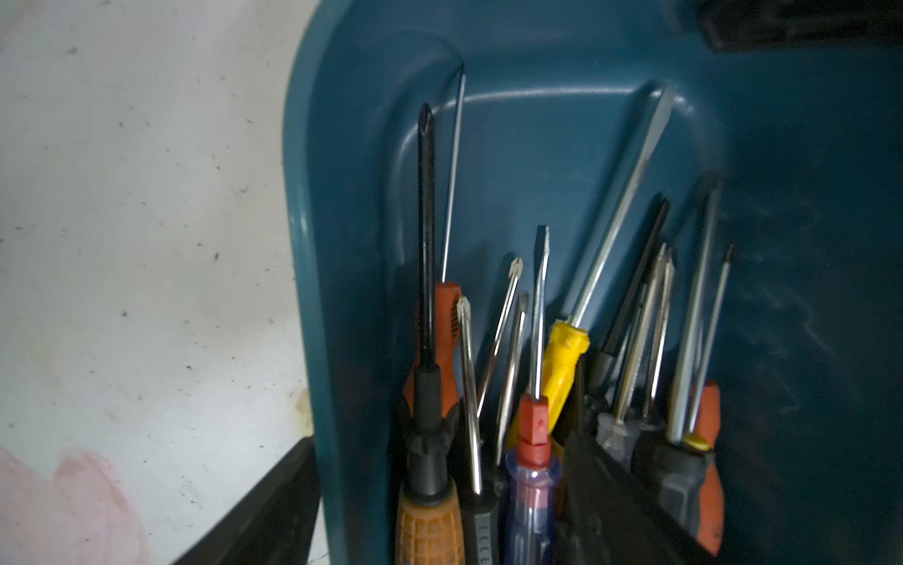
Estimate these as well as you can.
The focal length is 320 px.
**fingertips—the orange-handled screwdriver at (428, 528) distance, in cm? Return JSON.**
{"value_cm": 1.8}

